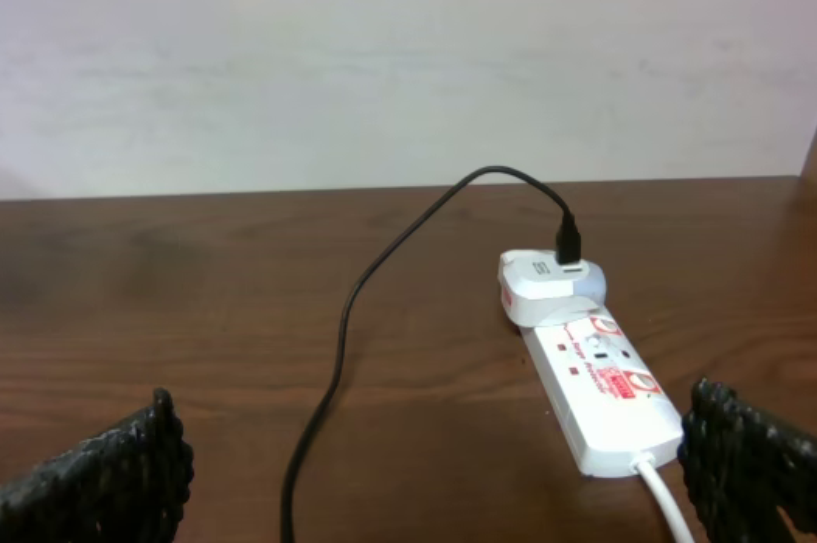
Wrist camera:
### In 3D, how far are the fingertips from the socket at (594, 371)?
a. 54 centimeters b. 25 centimeters c. 117 centimeters
b. 25 centimeters

